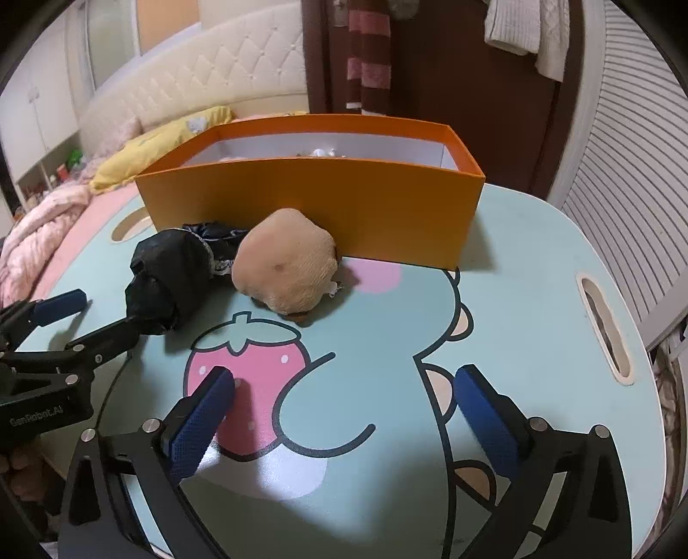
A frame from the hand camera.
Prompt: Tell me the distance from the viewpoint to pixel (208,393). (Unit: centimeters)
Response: Somewhere near 8.4 centimetres.

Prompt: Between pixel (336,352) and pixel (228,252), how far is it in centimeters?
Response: Just about 8.3 centimetres.

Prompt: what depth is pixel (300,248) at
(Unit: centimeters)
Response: Somewhere near 12.9 centimetres.

